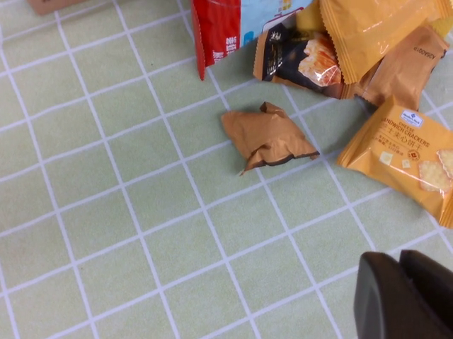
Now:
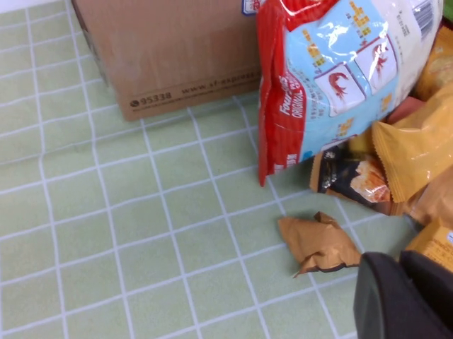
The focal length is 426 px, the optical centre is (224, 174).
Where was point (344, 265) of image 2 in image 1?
[292, 157]
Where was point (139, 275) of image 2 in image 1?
[71, 188]
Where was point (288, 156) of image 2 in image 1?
[227, 40]
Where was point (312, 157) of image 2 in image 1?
[255, 40]
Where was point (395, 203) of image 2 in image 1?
[346, 84]
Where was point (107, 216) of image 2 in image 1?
[28, 128]
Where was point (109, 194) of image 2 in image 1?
[26, 103]
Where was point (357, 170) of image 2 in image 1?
[305, 51]
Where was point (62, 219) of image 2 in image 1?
out of view
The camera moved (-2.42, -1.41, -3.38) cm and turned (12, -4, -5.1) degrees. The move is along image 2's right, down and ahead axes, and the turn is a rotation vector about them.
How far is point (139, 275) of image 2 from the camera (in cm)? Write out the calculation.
In image 1: (71, 188)
Lens distortion: small
With the camera's turn undone = (71, 188) rotated by (-12, 4, 5.1) degrees = (96, 265)
Shift in x = 96 - 139 = -43 px
Pixels from centre = 96 - 224 = -128 px
Depth = (focal length * move right - pixels from centre * move ahead) / shift = (426 * (-2.42) - (-128) * (-3.38)) / (-43) = (-1030.92 - 432.64) / (-43) = -1463.56 / (-43) = 34.0 cm
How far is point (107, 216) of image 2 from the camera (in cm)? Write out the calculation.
In image 1: (28, 128)
Lens distortion: small
With the camera's turn undone = (28, 128) rotated by (-12, 4, 5.1) degrees = (65, 202)
Shift in x = 65 - 107 = -42 px
Pixels from centre = 65 - 224 = -159 px
Depth = (focal length * move right - pixels from centre * move ahead) / shift = (426 * (-2.42) - (-159) * (-3.38)) / (-42) = (-1030.92 - 537.42) / (-42) = -1568.34 / (-42) = 37.3 cm
